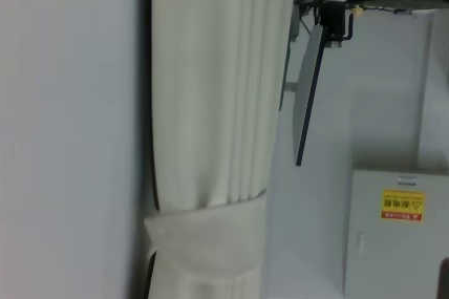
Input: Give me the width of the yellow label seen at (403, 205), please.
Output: 0.9 feet
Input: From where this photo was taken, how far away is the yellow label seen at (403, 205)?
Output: 14.2 feet
